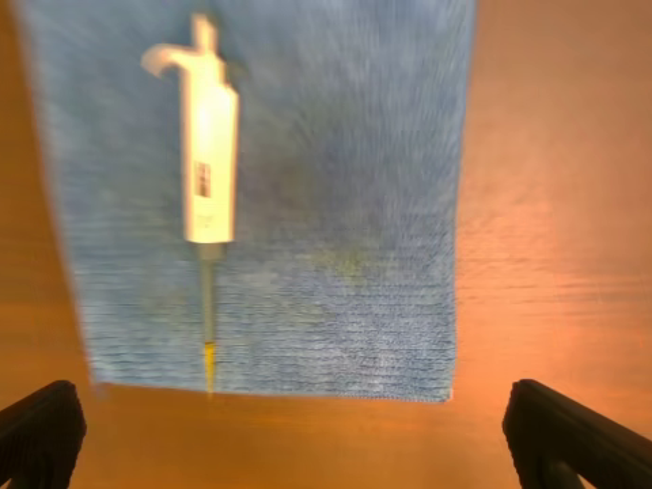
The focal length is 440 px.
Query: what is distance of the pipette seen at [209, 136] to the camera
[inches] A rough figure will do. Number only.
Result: 10
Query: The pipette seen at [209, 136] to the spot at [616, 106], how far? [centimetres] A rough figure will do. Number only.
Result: 22
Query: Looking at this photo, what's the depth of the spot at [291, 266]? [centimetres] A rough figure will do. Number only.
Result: 29
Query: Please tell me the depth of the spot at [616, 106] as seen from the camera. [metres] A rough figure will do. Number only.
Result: 0.25
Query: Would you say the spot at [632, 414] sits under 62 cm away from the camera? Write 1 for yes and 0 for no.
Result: 1
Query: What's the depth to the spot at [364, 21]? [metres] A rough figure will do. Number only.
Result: 0.24
